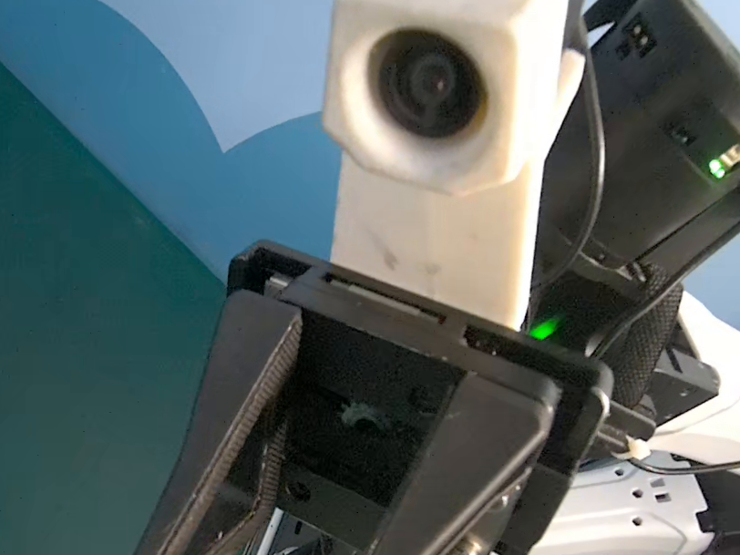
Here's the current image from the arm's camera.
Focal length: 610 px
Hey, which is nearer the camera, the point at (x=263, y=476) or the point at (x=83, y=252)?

the point at (x=263, y=476)

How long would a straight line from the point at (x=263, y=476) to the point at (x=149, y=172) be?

576 mm

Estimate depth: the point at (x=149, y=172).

659 mm

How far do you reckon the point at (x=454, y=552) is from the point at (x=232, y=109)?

582 mm

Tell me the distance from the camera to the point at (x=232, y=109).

648 mm

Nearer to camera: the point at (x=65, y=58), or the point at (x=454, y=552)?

the point at (x=454, y=552)

